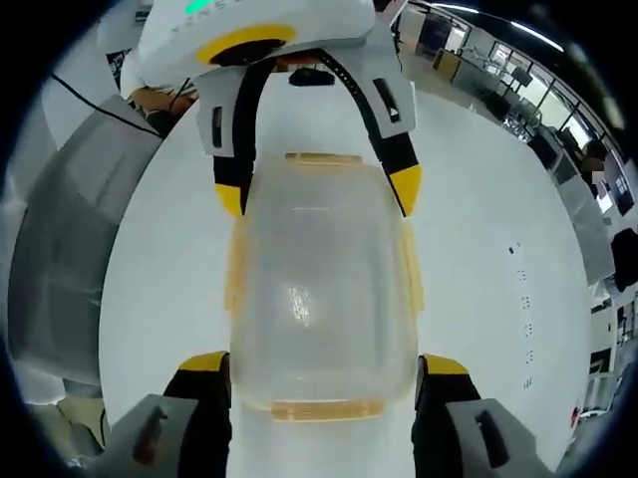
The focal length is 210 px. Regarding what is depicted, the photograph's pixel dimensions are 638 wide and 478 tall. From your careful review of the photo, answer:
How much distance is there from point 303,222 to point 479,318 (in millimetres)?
226

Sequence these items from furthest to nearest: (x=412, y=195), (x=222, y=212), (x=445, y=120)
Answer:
(x=445, y=120)
(x=222, y=212)
(x=412, y=195)

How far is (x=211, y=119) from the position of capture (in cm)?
9.4

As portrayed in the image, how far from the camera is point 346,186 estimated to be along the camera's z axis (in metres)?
0.19

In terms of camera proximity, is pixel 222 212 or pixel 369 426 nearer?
pixel 369 426

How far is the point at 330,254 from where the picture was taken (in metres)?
0.18

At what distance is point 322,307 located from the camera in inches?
6.49

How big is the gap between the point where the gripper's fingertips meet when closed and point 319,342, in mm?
32

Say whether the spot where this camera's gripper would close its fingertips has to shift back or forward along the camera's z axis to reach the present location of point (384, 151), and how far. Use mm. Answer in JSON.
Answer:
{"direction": "back", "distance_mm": 22}

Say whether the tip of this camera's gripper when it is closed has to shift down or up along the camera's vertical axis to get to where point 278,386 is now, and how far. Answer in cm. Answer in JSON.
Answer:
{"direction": "down", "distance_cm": 4.6}

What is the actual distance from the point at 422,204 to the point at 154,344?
35.1 centimetres

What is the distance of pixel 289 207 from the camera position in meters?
0.18

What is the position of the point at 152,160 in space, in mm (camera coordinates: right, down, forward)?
(-295, -167, 252)

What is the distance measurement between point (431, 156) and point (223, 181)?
30.6 centimetres

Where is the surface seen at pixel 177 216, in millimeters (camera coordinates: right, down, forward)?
(-174, -48, 211)

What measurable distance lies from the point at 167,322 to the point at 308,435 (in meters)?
0.18

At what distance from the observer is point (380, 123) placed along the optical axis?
0.09m

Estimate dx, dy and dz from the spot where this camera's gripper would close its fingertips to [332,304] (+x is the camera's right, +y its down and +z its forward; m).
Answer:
(-0.002, -0.016, 0.039)

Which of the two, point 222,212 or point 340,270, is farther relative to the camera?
point 222,212

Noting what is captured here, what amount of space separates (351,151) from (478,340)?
288mm

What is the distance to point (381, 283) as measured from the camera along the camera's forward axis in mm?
174

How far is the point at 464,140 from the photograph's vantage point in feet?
1.05

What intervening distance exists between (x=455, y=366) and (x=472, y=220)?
9.35 inches

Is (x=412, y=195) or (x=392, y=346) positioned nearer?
(x=412, y=195)

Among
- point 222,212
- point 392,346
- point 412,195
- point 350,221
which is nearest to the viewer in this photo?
point 412,195

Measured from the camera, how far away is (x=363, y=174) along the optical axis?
188 mm

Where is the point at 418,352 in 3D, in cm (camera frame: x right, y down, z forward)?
(9.4, 9.3, 17.1)
